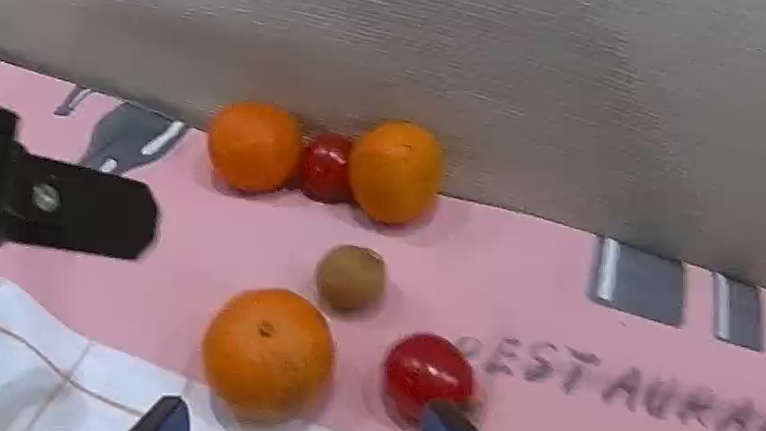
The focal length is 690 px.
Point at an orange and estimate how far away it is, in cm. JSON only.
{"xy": [269, 351], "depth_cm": 22.5}
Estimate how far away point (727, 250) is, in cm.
26.4
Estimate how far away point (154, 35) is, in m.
0.344
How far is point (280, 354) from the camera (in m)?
0.225
